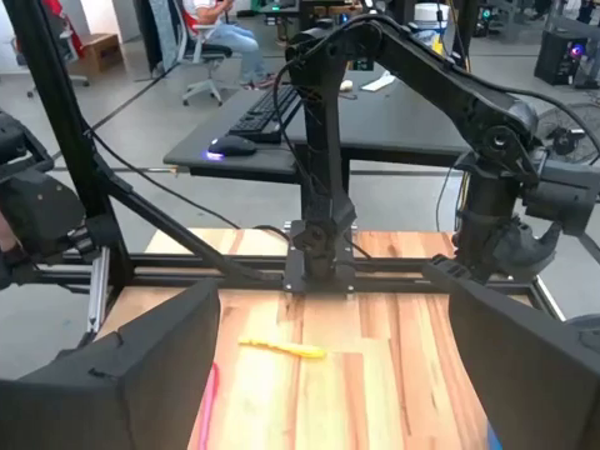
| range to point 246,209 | 2542 millimeters |
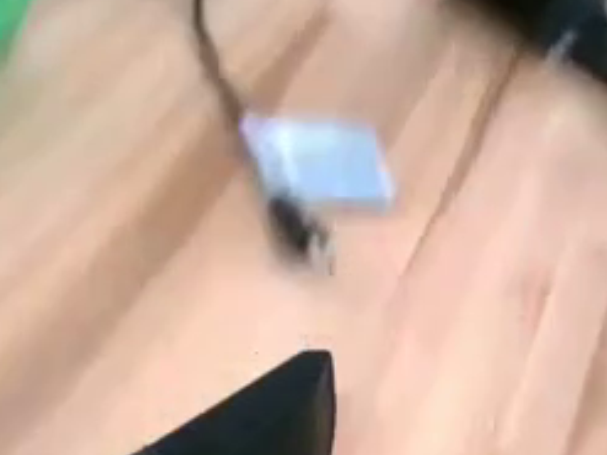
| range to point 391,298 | 466 millimeters |
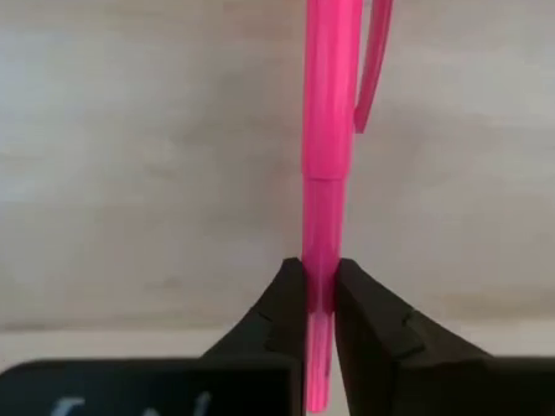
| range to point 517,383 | 35 millimeters |
